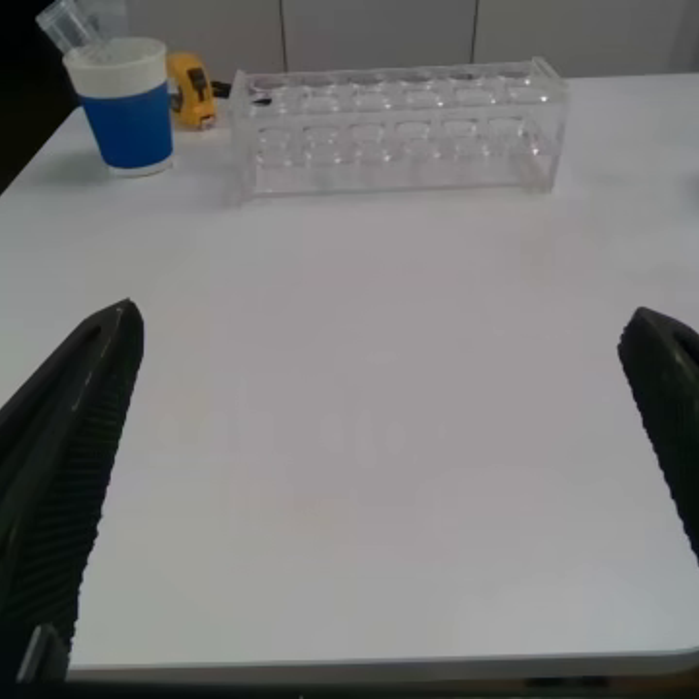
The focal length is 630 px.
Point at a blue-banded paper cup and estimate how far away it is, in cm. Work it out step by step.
Location: (115, 74)
Edge pixels: (114, 40), (123, 174)
Size in the image = √((123 − 114)² + (174 − 40)²) = 134 px
Physical size ≈ 10.6 cm
Distance from the camera = focal length × physical size ÷ size in the image = 630 × 10.6 ÷ 134 = 49.8 cm
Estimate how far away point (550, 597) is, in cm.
22.7
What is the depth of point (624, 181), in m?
0.47
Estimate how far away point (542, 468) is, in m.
0.27
